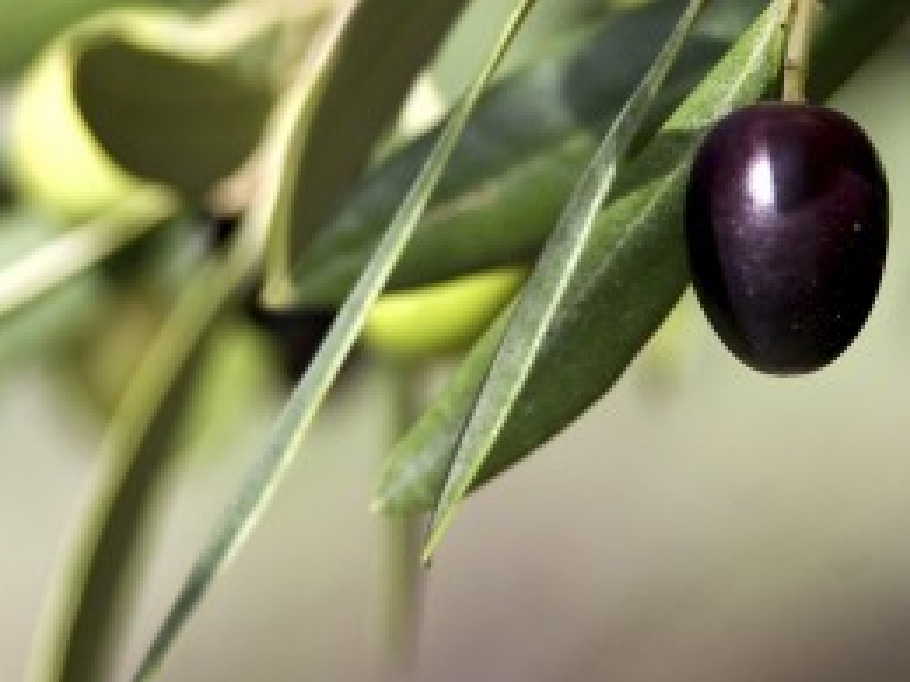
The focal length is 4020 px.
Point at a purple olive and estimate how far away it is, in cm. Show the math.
Position in the image: (785, 232)
Opposite edges: (785, 103), (789, 372)
Size in the image = √((789 − 785)² + (372 − 103)²) = 269 px
Actual size ≈ 1.8 cm
Distance from the camera = focal length × actual size ÷ size in the image = 4020 × 1.8 ÷ 269 = 26.9 cm
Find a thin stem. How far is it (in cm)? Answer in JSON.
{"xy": [806, 8], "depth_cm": 28.3}
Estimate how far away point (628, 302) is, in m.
0.289
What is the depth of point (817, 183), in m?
0.266
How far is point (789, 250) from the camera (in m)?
0.265
